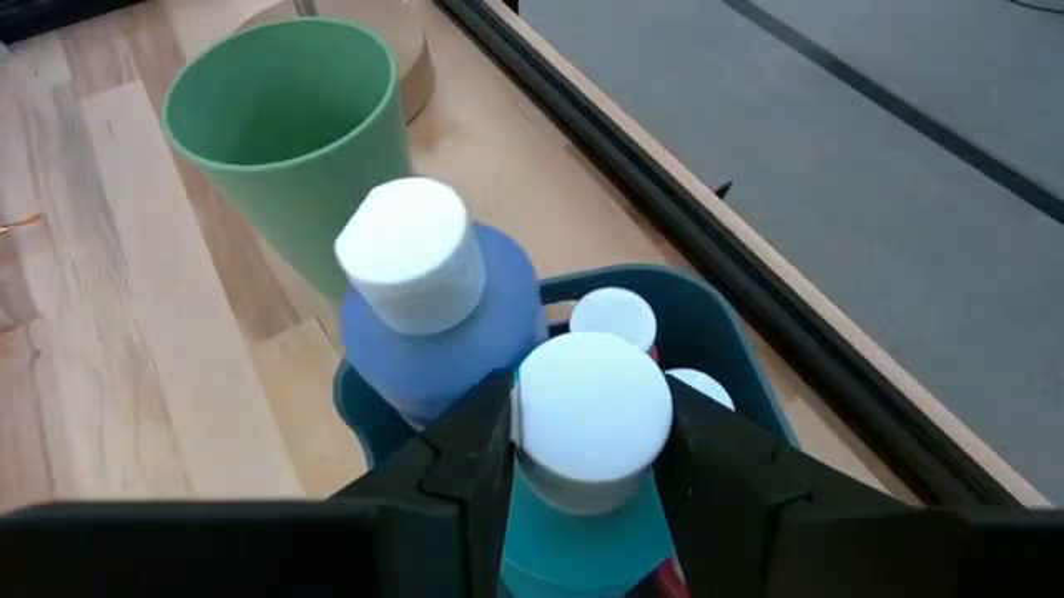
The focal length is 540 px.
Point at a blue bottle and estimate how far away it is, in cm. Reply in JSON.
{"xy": [441, 309], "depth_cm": 10.5}
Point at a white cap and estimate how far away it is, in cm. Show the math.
Position in the image: (408, 249)
Edges: (355, 286), (472, 228)
Apparent span = √((472 − 355)² + (286 − 228)²) = 131 px
Actual span ≈ 2.4 cm
Distance = focal length × actual span / apparent span = 540 × 2.4 / 131 = 9.9 cm
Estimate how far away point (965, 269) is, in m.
1.298
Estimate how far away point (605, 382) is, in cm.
8.9
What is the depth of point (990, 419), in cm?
108.1
